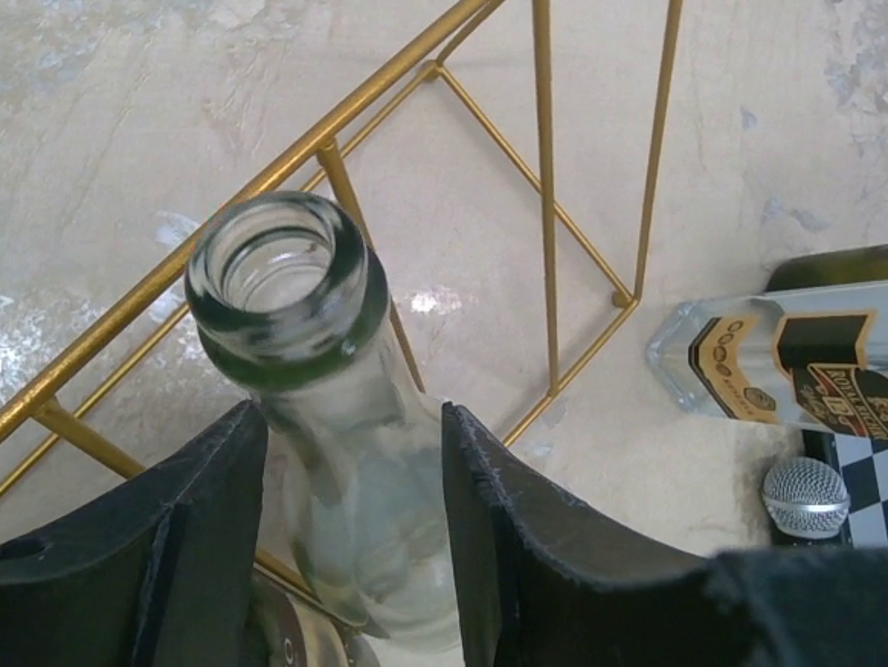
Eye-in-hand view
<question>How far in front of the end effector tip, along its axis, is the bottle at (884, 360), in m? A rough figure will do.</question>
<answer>approximately 0.10 m</answer>
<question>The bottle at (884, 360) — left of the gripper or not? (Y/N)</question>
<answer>N</answer>
